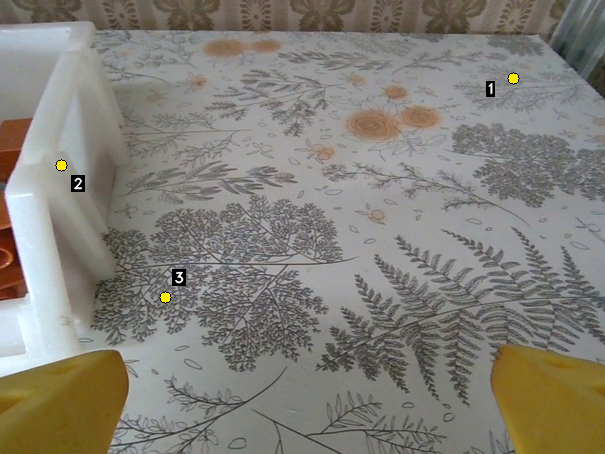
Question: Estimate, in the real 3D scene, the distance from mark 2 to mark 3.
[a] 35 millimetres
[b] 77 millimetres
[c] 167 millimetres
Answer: [b] 77 millimetres

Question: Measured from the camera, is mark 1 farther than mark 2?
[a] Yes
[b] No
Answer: [a] Yes

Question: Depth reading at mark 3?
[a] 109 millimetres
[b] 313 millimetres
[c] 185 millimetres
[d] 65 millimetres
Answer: [c] 185 millimetres

